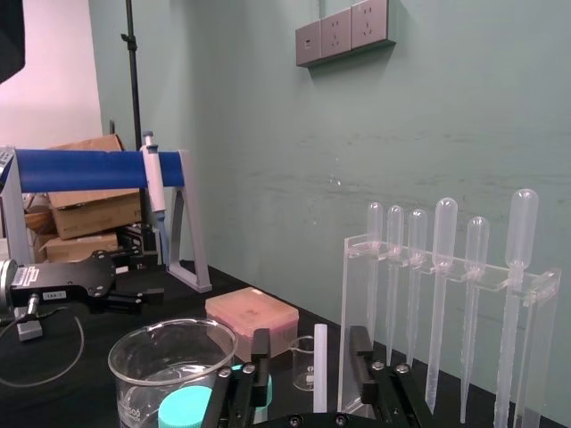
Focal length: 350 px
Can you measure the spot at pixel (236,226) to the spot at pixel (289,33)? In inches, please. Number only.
25.1
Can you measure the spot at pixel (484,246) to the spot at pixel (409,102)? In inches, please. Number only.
21.2
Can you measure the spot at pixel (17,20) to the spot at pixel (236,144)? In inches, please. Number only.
29.2
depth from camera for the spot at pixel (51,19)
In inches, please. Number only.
86.3
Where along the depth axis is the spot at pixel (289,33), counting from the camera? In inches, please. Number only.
36.2
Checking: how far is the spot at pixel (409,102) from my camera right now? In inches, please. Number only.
27.6
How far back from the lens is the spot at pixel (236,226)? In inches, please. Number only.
48.9
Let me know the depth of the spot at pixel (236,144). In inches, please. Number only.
46.2
